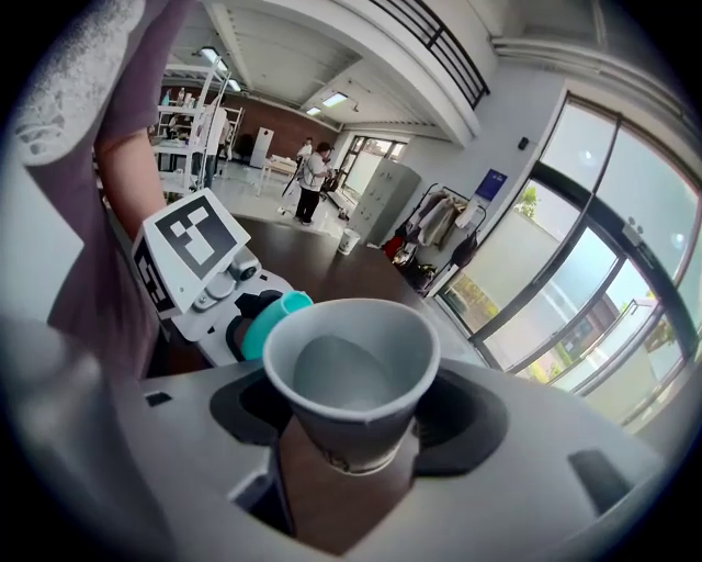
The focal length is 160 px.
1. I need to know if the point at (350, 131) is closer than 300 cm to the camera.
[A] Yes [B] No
B
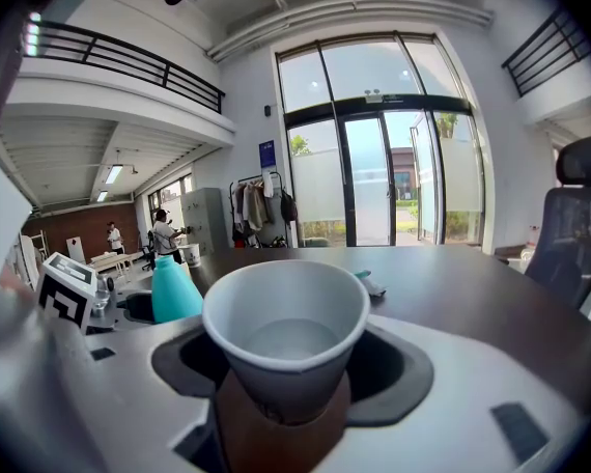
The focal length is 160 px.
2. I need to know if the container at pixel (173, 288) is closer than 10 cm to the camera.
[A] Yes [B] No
B
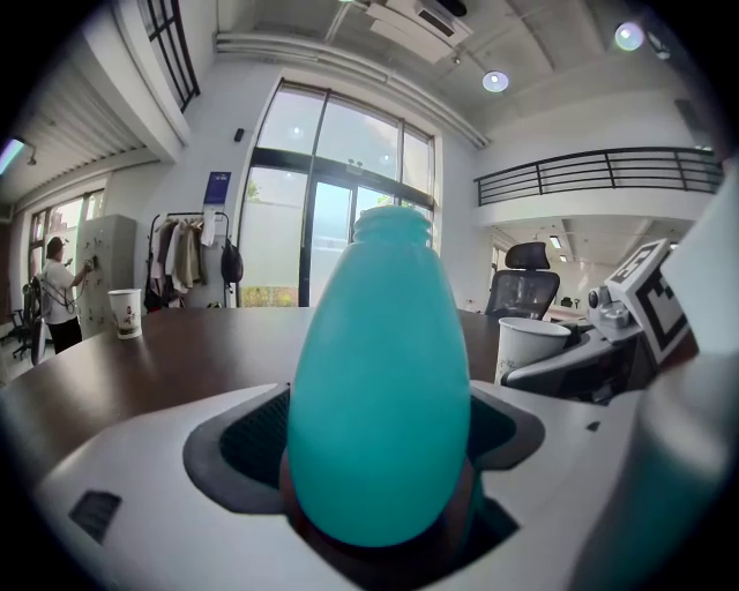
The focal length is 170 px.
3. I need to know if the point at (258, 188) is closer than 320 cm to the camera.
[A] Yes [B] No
A
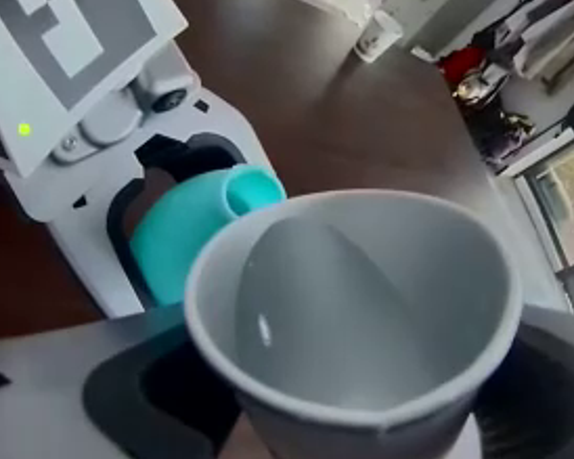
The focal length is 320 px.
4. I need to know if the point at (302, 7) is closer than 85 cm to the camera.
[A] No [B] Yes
B
